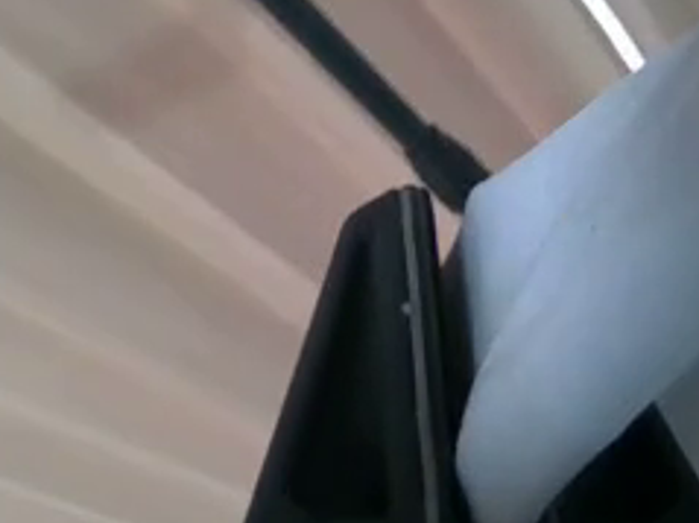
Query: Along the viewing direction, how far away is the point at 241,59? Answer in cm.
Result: 76.1 cm
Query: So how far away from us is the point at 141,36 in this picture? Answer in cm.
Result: 73.8 cm
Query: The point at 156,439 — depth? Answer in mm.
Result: 1172 mm
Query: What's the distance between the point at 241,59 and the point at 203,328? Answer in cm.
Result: 34.8 cm
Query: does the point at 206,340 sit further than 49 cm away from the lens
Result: Yes
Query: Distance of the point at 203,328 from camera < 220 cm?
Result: Yes
